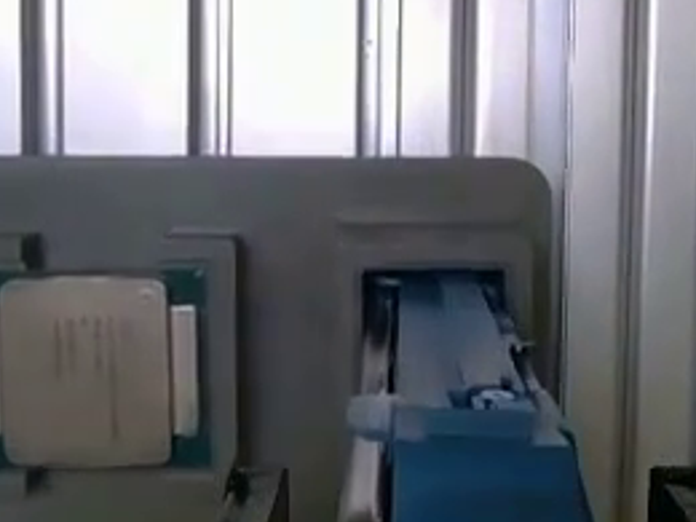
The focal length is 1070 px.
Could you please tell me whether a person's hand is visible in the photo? No, there is no person's hand visible.
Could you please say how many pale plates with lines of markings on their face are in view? There is one pale plate with lines of markings.
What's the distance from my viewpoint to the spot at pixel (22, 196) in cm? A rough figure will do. 24
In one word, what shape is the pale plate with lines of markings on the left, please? Square
